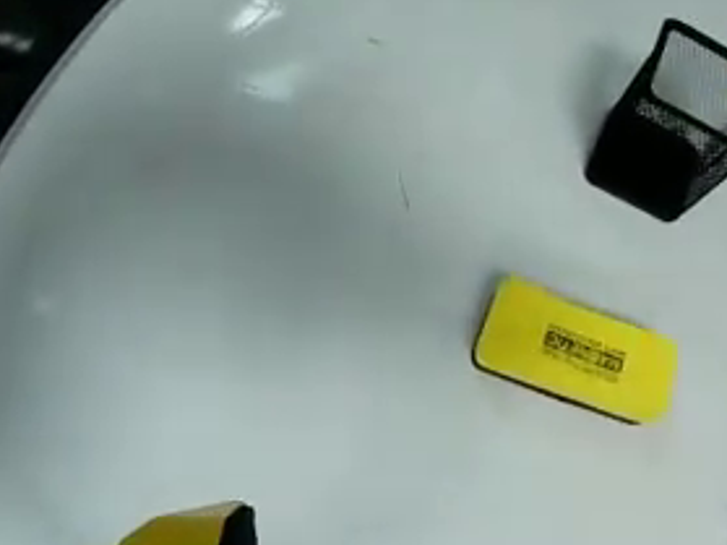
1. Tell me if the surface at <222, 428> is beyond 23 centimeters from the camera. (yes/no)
yes
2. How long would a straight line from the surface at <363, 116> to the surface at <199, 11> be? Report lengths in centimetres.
17.4 centimeters
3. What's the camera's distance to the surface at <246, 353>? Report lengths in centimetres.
30.1 centimeters
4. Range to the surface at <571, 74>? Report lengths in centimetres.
36.2 centimeters
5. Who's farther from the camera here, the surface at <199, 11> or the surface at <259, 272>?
the surface at <199, 11>
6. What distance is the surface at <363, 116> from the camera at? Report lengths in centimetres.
35.0 centimeters
